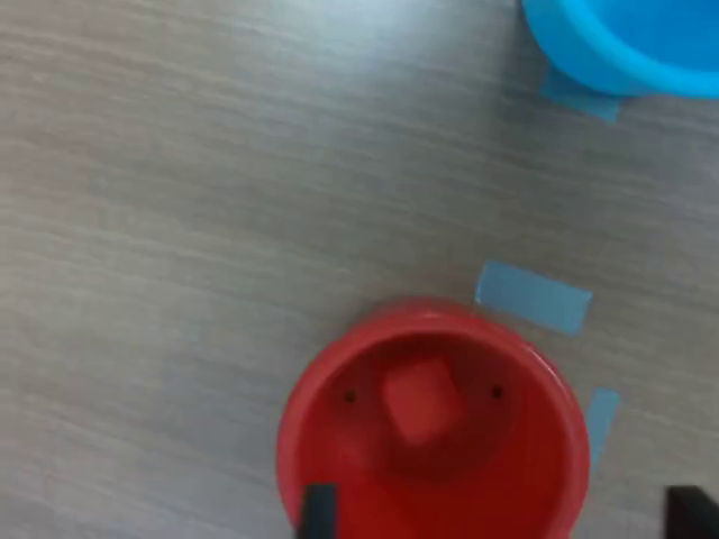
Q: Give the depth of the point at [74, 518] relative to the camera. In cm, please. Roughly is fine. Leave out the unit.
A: 30
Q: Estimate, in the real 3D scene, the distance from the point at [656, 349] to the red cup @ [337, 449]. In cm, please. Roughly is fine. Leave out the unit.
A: 13
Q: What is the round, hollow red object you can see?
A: A red bowl or cup
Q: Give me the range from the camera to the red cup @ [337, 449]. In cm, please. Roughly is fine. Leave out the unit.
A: 27
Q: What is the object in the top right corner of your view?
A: It is a blue, round container, only partly in view.
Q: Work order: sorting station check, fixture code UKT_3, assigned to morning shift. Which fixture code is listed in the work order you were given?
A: UKT_3
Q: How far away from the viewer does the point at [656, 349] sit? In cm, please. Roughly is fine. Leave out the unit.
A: 28
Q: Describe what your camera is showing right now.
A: A red container with a red block inside sits on a wood-grain surface near strips of blue tape, with part of a blue container and the dark tips of the gripper at the edges.
